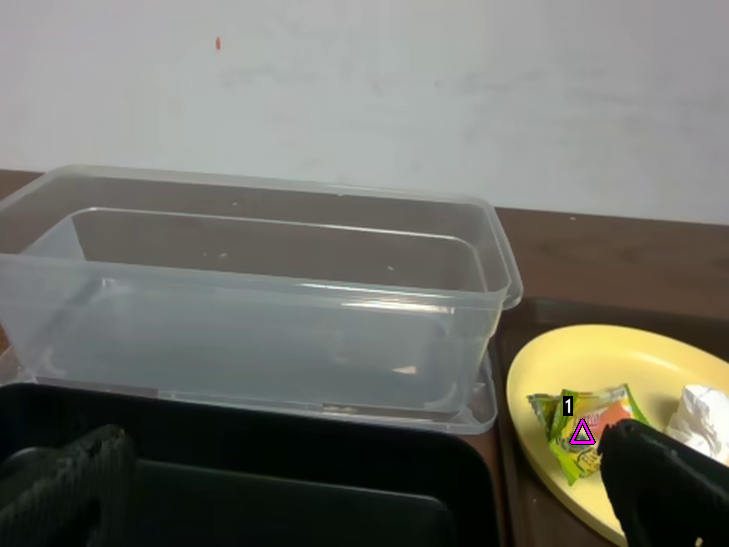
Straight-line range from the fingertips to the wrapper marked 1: 22 cm.
